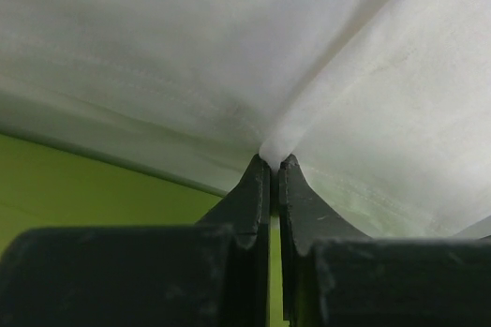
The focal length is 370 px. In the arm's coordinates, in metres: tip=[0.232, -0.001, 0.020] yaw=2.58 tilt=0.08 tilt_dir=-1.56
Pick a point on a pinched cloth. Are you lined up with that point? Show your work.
Pinched cloth: pixel (272, 147)
Where the gripper would land: (278, 141)
Offset right in the picture ≈ -0.001 m
Offset up in the picture ≈ 0.004 m
Picture right, in the arm's axes = (cos(yaw), sin(yaw)) = (cos(2.58), sin(2.58)) = (-0.846, 0.533)
Picture up, in the arm's axes = (-sin(yaw), cos(yaw)) = (-0.533, -0.846)
Move = offset right · picture right + offset up · picture up = -0.001 · (-0.846, 0.533) + 0.004 · (-0.533, -0.846) = (-0.001, -0.004) m
Target = tip + move = (0.232, -0.001) + (-0.001, -0.004) = (0.231, -0.005) m
Length of the move = √((-0.001)² + (-0.004)²) = 0.004 m
Lined up (within 0.02 m)? 0.004 < 0.02, so yes
